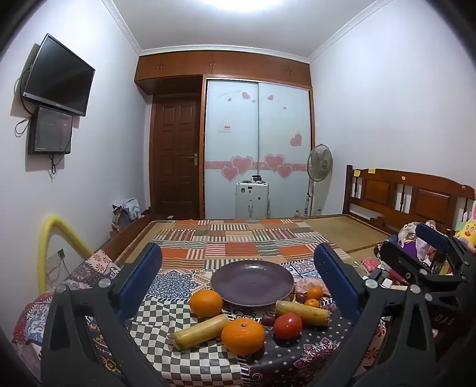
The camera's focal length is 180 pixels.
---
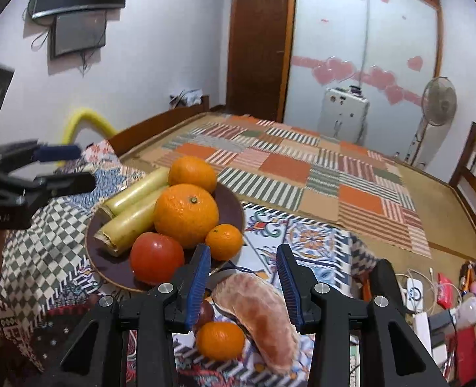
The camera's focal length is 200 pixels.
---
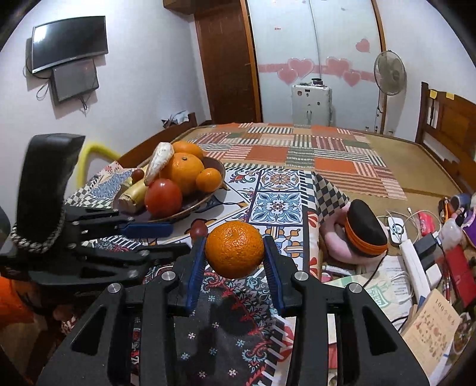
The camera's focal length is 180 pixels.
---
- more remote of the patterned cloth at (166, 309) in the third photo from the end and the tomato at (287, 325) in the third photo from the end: patterned cloth
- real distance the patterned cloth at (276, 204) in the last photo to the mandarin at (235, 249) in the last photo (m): 0.15
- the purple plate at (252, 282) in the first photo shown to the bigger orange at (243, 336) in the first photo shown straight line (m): 0.21
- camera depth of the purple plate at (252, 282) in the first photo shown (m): 0.40
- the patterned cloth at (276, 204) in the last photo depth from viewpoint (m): 0.24
